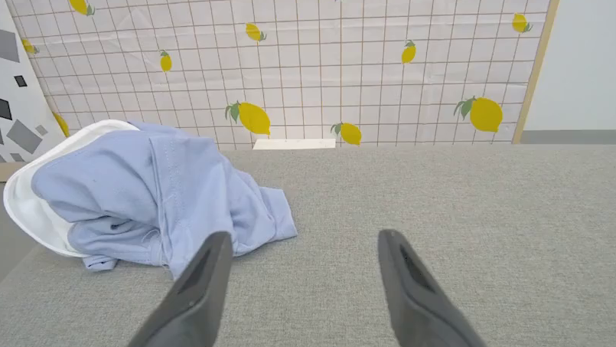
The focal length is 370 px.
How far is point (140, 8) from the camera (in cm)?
85.2
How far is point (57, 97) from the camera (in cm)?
100.6
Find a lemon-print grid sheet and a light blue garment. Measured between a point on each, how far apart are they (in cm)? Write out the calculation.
Lemon-print grid sheet: at (356, 48), depth ≈ 86.4 cm
Light blue garment: at (146, 188), depth ≈ 31.8 cm
Gap across the image ≈ 45.9 cm
Depth gap = 86.4 - 31.8 = 54.6 cm
Total distance = √(gap across the image² + depth gap²) = √(45.9² + 54.6²) = 71.3 cm
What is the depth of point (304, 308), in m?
0.27
